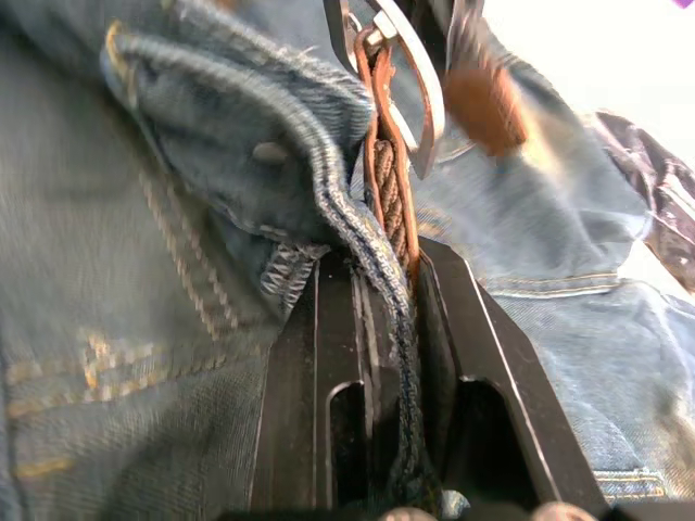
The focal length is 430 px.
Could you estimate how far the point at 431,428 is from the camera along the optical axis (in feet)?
0.207

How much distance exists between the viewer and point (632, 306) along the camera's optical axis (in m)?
0.234

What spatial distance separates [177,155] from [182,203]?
0.037 m

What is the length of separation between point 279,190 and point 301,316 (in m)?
0.033

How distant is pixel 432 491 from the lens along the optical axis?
6.2cm

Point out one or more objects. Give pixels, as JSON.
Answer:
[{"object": "buckle", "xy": [406, 83]}]

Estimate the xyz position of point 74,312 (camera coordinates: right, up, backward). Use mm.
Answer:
(-66, -13, -101)

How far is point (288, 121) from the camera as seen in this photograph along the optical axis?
2.86 inches

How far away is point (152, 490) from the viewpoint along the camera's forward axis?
3.56 inches

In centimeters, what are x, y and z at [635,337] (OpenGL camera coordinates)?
(15.6, -4.2, -22.5)

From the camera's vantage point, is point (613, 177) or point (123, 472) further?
point (613, 177)

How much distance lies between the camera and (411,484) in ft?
0.204

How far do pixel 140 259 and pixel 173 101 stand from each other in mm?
55

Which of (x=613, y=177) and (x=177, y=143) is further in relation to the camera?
(x=613, y=177)

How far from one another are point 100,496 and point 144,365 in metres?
0.029

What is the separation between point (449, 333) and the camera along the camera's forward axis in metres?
0.061

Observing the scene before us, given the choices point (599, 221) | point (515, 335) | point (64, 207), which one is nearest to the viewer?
point (515, 335)

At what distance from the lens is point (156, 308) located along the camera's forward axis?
115mm
